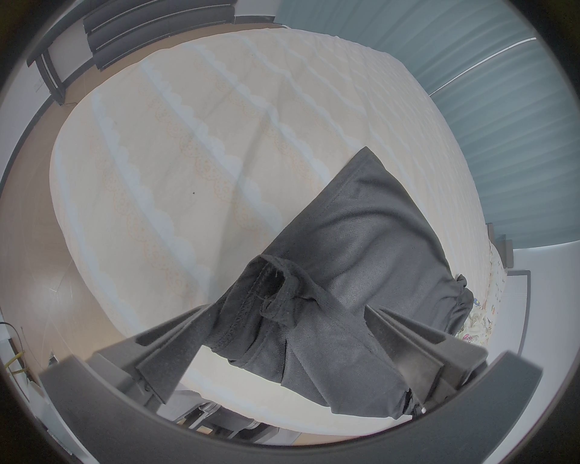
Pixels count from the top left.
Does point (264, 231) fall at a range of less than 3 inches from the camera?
No.
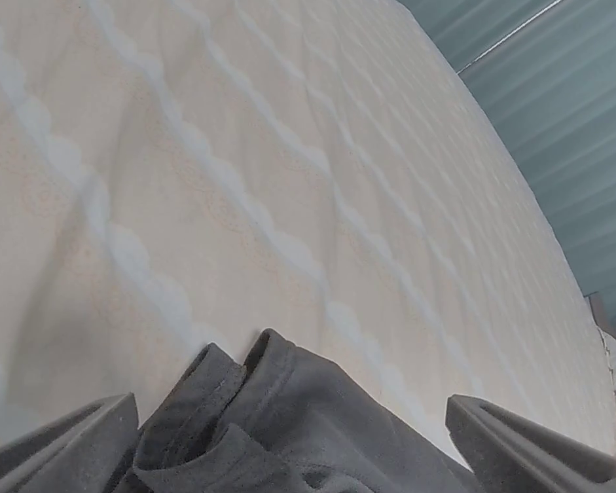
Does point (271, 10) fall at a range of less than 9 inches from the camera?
No.
